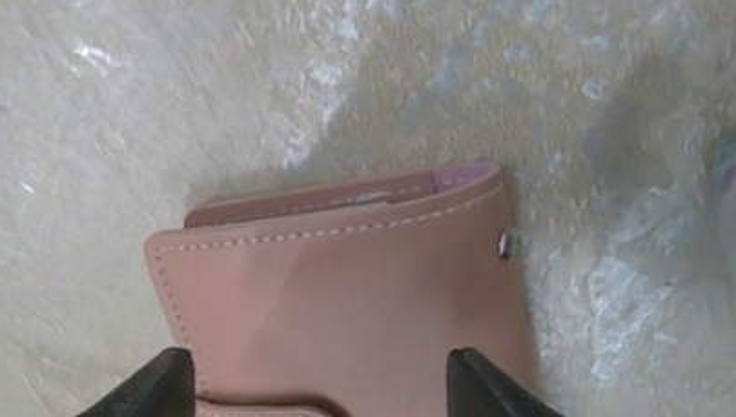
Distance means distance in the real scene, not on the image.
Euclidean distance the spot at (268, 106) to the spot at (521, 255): 6.3 cm.
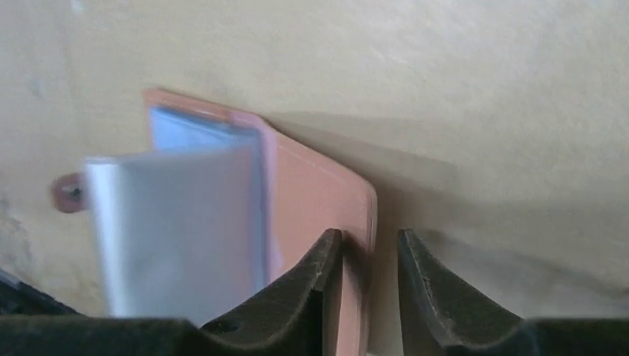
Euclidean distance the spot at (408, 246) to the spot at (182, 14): 15.0 cm.
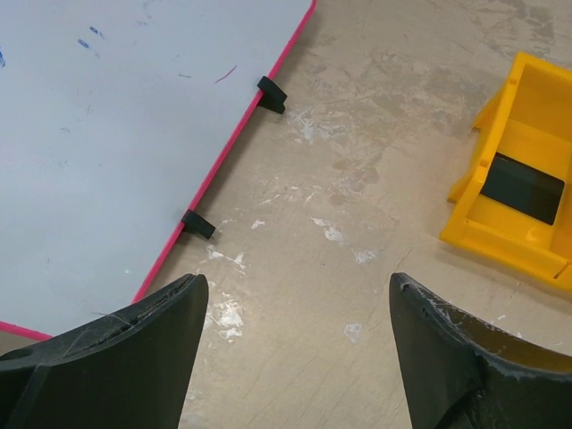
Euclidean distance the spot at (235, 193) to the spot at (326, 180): 9.1 cm.
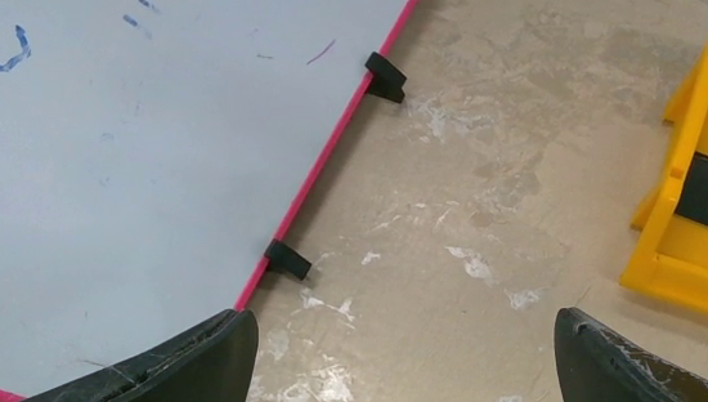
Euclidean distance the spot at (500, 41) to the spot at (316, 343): 27.0 cm.
